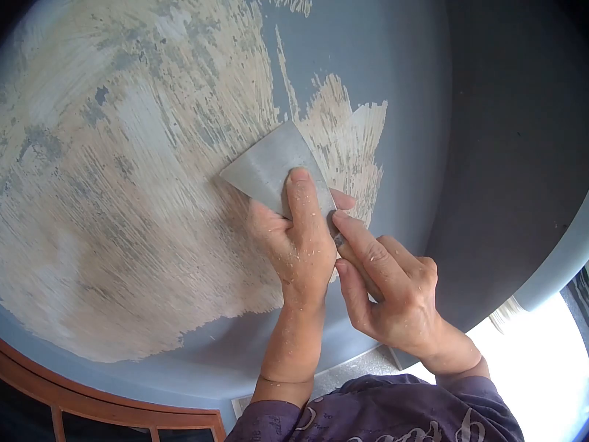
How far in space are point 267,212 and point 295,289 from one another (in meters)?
0.07

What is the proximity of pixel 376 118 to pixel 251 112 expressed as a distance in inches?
4.84

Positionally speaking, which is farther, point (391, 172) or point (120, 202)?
point (391, 172)

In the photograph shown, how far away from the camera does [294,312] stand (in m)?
0.19

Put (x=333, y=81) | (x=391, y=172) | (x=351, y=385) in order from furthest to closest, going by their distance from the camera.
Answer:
(x=351, y=385) → (x=391, y=172) → (x=333, y=81)

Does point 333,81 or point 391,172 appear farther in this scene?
point 391,172

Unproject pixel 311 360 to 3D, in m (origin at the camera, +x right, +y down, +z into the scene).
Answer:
(0.021, 0.178, 0.248)

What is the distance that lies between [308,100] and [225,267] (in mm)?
207

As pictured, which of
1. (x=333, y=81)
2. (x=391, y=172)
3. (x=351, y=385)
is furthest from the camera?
(x=351, y=385)

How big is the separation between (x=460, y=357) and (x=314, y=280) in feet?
0.76

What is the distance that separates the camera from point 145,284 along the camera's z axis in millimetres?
237

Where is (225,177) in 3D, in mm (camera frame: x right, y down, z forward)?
(-53, -33, 167)

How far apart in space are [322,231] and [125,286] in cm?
26.3

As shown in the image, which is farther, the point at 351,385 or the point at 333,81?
the point at 351,385

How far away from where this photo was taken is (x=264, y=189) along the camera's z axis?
169 millimetres

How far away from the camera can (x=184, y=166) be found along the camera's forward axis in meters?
0.17

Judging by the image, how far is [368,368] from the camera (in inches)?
39.98

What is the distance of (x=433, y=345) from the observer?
6.36 inches

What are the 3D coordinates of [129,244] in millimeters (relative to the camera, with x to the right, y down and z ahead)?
(-177, 23, 195)

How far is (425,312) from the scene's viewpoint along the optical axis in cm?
14.0

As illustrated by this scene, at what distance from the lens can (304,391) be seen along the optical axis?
0.26m

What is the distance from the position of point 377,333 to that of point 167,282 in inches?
9.72

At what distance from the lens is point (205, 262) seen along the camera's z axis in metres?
0.25
